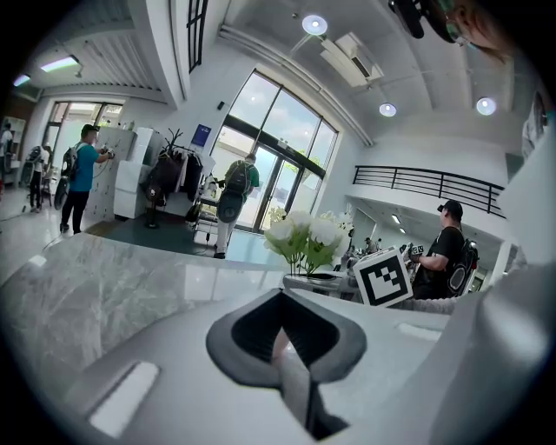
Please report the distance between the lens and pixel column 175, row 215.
~7.7 feet

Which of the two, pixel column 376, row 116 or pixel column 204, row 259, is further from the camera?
pixel column 376, row 116

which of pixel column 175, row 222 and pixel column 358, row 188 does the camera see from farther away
pixel column 358, row 188

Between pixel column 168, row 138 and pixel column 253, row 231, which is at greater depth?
pixel column 253, row 231

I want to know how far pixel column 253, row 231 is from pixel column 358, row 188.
~12.5 feet

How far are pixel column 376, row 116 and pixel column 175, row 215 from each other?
~23.1 feet

